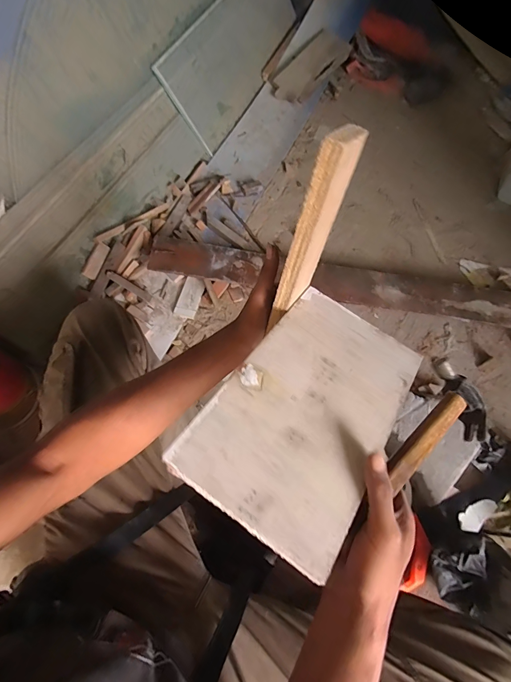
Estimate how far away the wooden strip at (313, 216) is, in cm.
33.1
